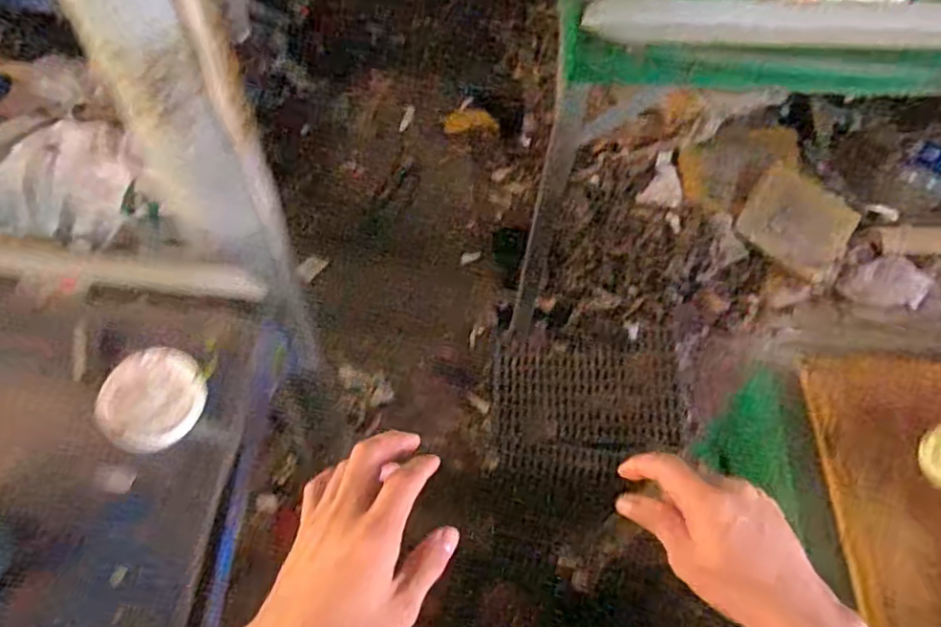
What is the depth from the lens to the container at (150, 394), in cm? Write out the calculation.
Edge pixels: (95, 400), (207, 399)
Real span across the view ≈ 10.7 cm
Span in the image = sqrt((207 - 95)^2 + (400 - 399)^2) = 112 px
Focal length ≈ 670 px
Depth = focal length * real span / span in the image = 670 * 10.7 / 112 = 64.0 cm
